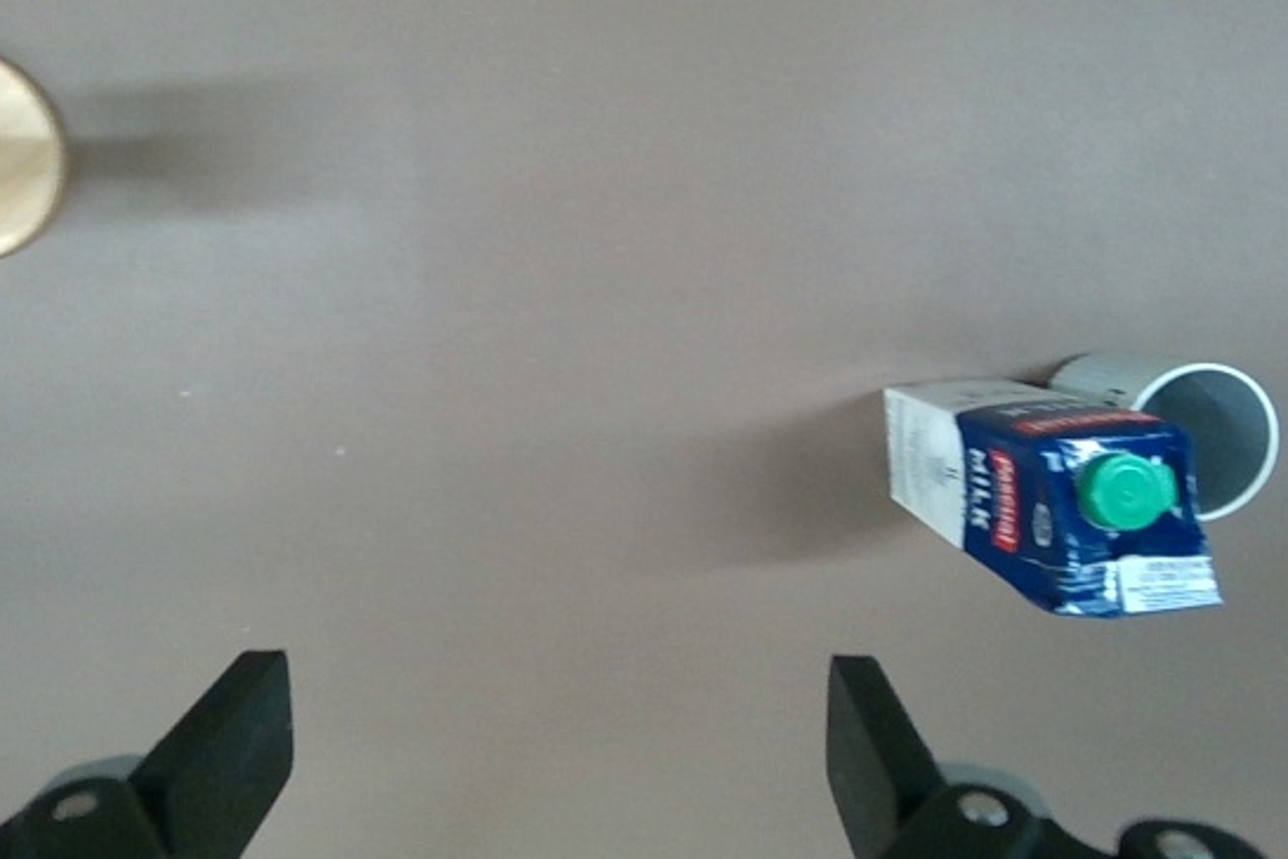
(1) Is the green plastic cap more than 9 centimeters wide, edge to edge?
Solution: no
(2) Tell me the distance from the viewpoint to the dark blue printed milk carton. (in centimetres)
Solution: 37.1
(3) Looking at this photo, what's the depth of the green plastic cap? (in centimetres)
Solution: 36.4
